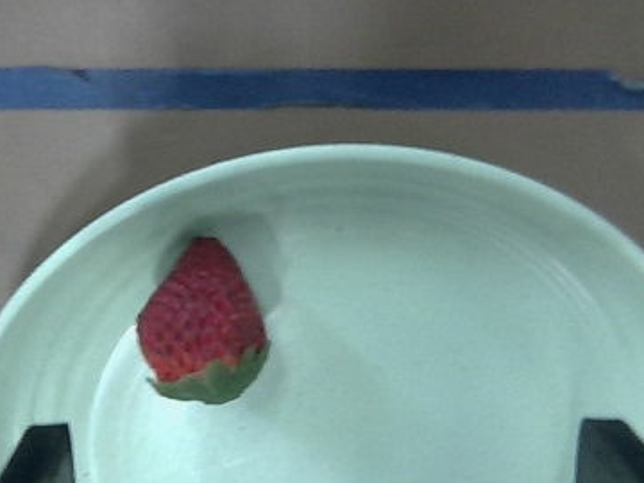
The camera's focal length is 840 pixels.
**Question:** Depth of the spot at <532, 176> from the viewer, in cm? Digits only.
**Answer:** 20.7

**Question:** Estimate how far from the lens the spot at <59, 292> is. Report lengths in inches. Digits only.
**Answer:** 7.6

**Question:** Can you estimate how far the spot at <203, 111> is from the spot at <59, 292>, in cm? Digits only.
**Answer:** 5.5

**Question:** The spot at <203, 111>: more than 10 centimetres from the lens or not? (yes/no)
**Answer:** Yes

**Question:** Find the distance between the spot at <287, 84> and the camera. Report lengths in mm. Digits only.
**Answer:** 196

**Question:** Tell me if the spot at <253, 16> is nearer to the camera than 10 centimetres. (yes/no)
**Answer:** No

